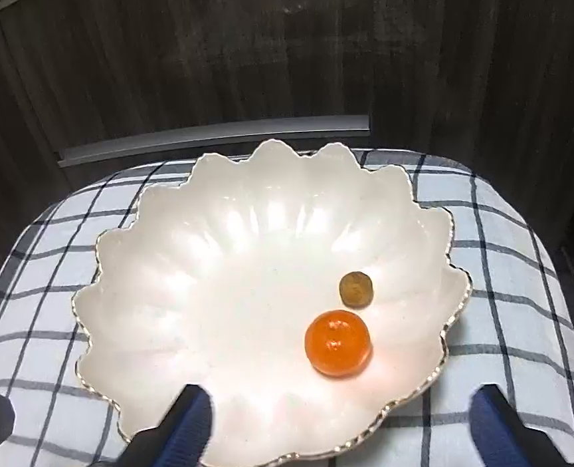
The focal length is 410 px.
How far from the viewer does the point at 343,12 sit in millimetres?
499

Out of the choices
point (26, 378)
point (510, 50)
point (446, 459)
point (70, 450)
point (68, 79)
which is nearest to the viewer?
point (446, 459)

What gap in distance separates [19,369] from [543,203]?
2.852ft

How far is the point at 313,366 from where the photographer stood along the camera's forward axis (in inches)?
10.75

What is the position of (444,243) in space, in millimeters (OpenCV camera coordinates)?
(112, 6, 278)

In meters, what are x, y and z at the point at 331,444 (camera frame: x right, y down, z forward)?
(0.022, 0.111, 0.197)

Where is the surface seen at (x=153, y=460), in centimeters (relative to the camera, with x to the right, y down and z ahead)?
(-3.0, 4.6, 7.3)

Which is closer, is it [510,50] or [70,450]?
[70,450]

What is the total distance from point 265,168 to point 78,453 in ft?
0.974

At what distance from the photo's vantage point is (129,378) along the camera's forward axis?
27.0cm

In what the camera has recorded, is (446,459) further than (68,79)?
No

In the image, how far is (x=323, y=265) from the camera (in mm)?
350

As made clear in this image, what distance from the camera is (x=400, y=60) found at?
1.776 ft

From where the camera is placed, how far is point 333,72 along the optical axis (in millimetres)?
570

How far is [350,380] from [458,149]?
503 millimetres

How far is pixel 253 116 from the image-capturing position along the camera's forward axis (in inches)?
25.05

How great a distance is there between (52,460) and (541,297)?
1.420ft

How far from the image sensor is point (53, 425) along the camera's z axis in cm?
27.6

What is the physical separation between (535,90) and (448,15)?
0.191 meters

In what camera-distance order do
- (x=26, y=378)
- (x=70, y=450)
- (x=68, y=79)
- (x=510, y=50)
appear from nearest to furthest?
(x=70, y=450), (x=26, y=378), (x=510, y=50), (x=68, y=79)

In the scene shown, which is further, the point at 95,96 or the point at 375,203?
the point at 95,96

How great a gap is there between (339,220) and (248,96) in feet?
1.108

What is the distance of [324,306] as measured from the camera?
319mm
